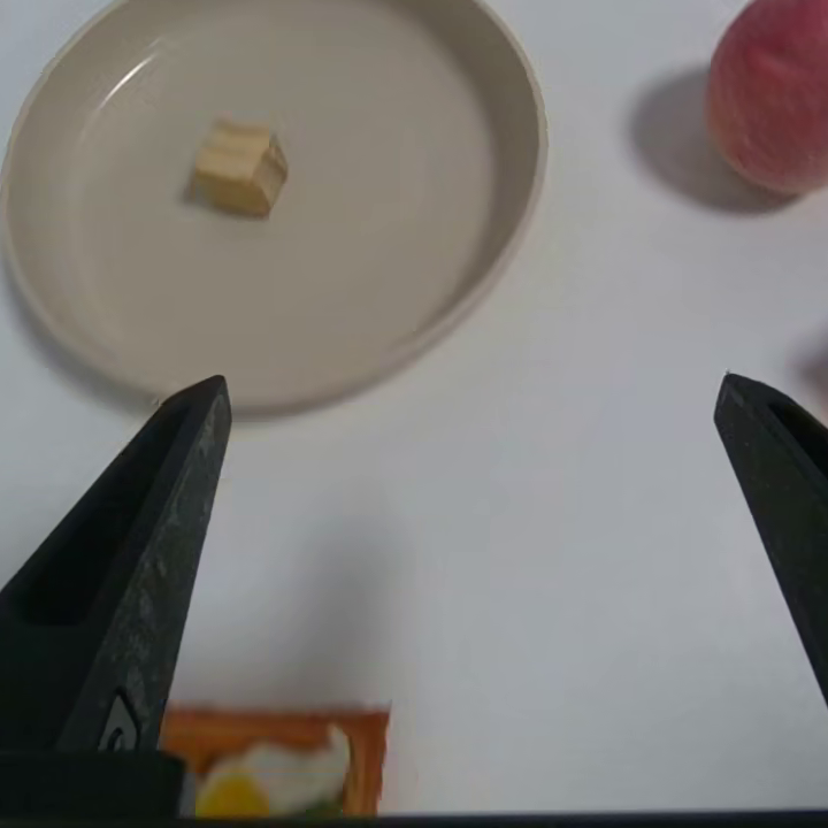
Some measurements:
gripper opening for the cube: 0.04 m.
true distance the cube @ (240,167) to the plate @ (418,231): 0.07 m.
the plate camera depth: 0.30 m.
